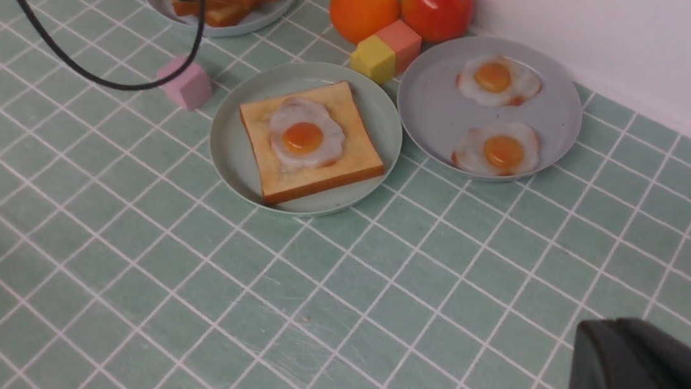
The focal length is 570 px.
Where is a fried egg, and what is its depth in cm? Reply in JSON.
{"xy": [303, 137], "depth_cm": 55.3}
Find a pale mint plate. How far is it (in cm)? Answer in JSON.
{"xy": [229, 153], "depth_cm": 57.4}
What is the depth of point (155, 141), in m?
0.587
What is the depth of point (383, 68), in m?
0.607
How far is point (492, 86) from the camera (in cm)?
62.0
